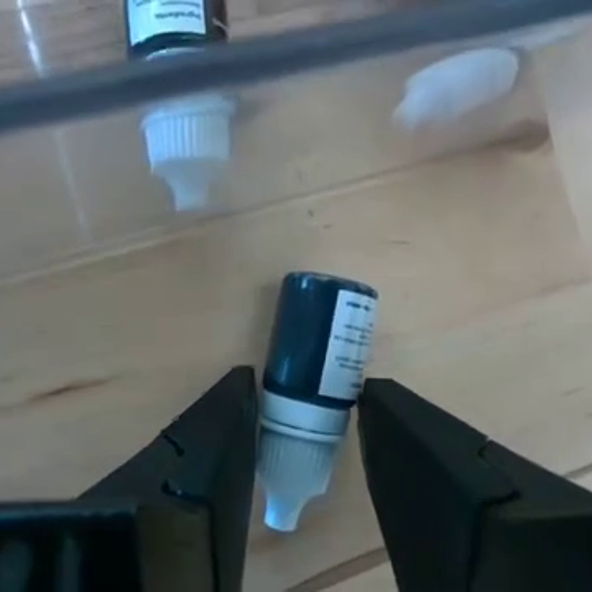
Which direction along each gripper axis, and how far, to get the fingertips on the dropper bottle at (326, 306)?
0.1 cm right / 2.2 cm up / 0.9 cm back.
